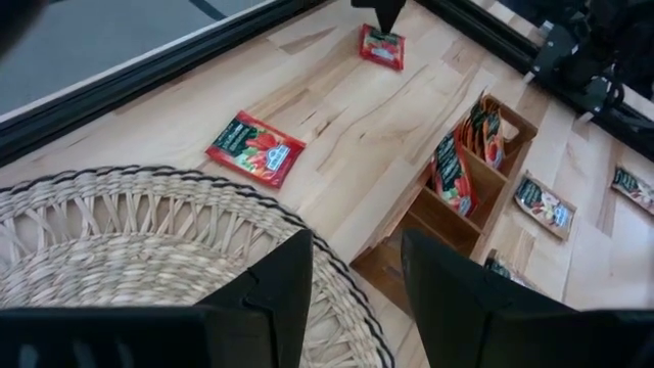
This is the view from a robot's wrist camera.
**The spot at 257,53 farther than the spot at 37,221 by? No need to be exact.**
around 16cm

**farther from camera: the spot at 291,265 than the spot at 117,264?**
no

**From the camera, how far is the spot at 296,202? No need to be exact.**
around 30cm

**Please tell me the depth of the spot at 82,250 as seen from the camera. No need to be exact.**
around 23cm

